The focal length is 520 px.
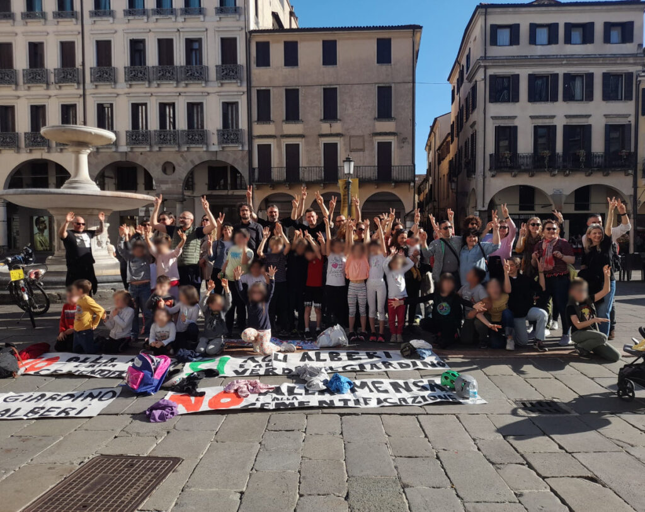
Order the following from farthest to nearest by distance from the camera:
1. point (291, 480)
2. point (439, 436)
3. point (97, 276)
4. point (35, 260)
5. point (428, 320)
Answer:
point (35, 260) > point (97, 276) > point (428, 320) > point (439, 436) > point (291, 480)

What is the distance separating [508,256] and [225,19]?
26159 millimetres

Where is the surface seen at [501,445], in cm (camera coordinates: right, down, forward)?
(142, 151, 414)

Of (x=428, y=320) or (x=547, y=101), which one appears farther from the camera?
(x=547, y=101)

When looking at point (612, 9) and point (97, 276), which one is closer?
point (97, 276)

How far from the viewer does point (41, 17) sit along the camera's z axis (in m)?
29.2

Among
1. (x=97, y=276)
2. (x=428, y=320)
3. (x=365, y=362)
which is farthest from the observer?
(x=97, y=276)

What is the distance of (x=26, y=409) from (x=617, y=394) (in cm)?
580

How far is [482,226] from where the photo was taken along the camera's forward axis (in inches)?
1156

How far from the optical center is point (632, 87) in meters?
28.3

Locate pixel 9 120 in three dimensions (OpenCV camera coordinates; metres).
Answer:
(-18.01, -7.77, 29.88)

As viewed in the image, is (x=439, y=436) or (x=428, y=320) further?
(x=428, y=320)

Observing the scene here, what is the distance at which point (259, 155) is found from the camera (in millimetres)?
29812

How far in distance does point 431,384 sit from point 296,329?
308 centimetres

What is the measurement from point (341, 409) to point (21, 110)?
31.6 meters

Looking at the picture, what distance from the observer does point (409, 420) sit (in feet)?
15.4

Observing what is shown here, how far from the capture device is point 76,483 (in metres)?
3.57

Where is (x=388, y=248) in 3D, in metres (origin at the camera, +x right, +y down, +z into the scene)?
(1.03, -0.12, 8.16)

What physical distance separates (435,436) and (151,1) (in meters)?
30.9

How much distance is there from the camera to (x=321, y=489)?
3.46 meters

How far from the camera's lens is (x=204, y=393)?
209 inches

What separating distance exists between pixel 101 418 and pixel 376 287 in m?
4.17

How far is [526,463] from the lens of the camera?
3811 millimetres
